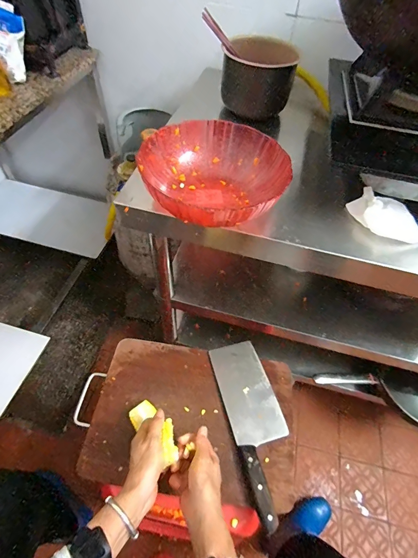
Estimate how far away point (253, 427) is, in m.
0.547
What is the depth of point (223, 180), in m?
0.454
